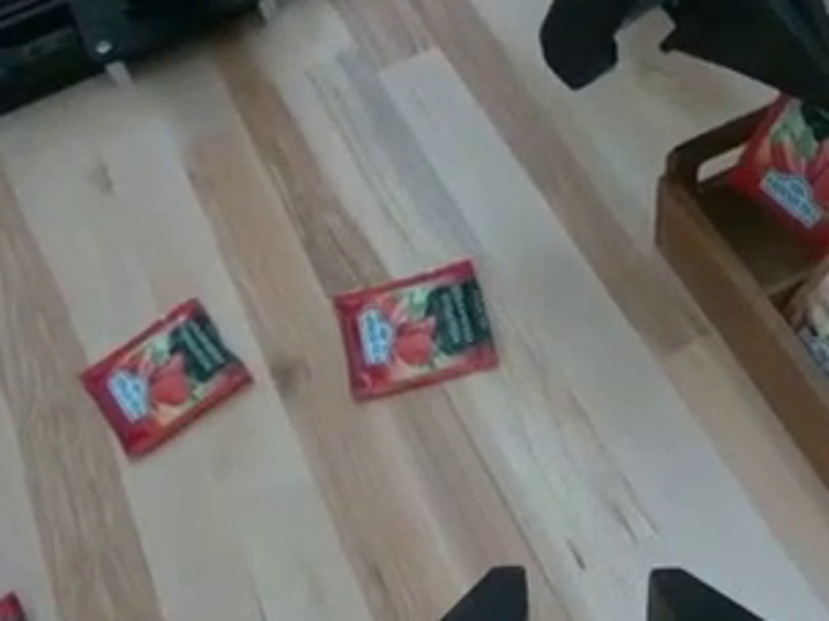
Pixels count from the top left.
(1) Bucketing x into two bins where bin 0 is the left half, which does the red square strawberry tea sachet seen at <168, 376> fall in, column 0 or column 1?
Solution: column 0
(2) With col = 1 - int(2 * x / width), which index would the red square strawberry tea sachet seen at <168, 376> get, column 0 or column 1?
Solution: column 1
